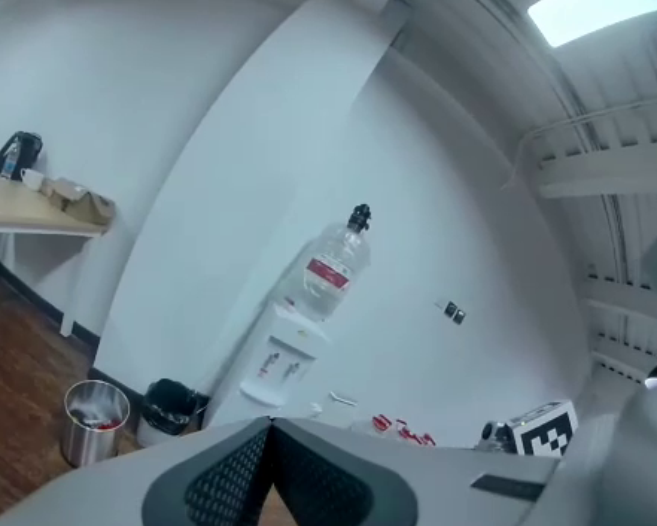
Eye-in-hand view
Operator: What depth does the camera see the spot at pixel (x=426, y=350) at? Answer in feet. Leave out the unit.
Robot: 5.0
Operator: Work out how far the spot at pixel (x=450, y=213) is from the camera's viewpoint. Answer in feet. Leave out the unit.
Robot: 5.0
Operator: how far is the spot at pixel (x=327, y=291) from the spot at pixel (x=410, y=362) in real life
Answer in feet. Leave out the unit.
Robot: 3.1
Operator: How far is the spot at pixel (x=367, y=280) from me, looking through this camera? Answer in feet. Leave out the unit.
Robot: 4.4
Operator: what depth is the spot at pixel (x=414, y=142) at
Answer in feet. Leave out the unit.
Robot: 4.7
Operator: What's the length of the vector from the spot at pixel (x=414, y=142) to the spot at pixel (x=367, y=280)? Answer in feet. Leave out the unit.
Robot: 3.1
Operator: I need to know: is the spot at pixel (x=327, y=291) over 6 feet from the camera?
Robot: no
